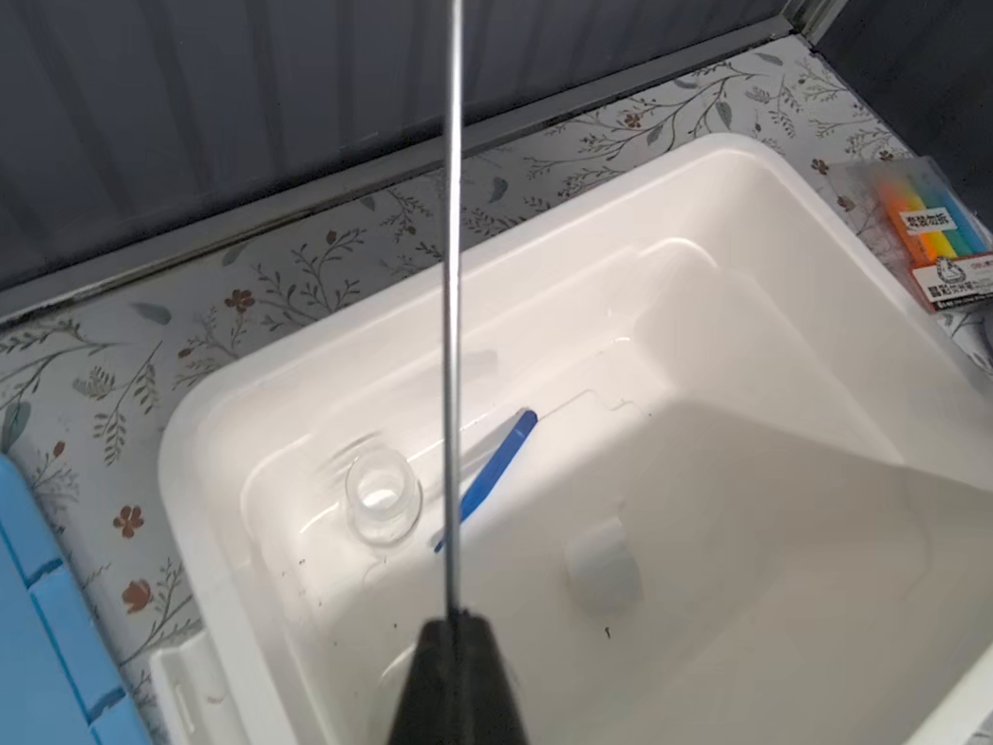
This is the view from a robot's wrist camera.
Q1. check: width of the little white cup < 4 in?
A1. Yes.

